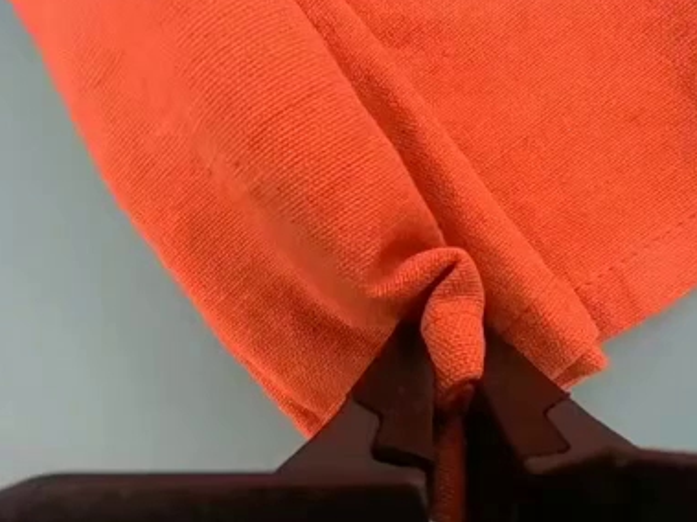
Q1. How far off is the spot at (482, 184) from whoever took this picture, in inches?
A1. The spot at (482, 184) sits 4.7 in from the camera.

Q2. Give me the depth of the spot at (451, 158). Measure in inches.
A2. The spot at (451, 158) sits 4.7 in from the camera.

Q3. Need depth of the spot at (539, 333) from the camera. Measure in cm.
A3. The spot at (539, 333) sits 11.3 cm from the camera.

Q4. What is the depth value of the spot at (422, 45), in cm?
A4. The range from the camera to the spot at (422, 45) is 12.3 cm.

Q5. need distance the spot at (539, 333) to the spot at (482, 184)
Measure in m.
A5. The distance of the spot at (539, 333) from the spot at (482, 184) is about 0.031 m.

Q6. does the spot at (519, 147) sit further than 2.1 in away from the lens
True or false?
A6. true

